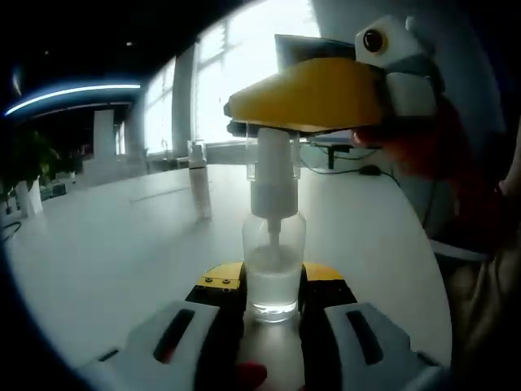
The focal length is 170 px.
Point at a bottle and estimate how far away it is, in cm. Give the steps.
Location: (273, 230)
Edges: (244, 223), (304, 226)
Apparent size = √((304 - 244)² + (226 - 223)²) = 60 px
Real size ≈ 3.1 cm
Depth = focal length · real size / apparent size = 170 · 3.1 / 60 = 8.8 cm
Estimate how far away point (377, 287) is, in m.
0.102
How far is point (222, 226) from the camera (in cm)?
24.3
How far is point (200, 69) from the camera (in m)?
1.921
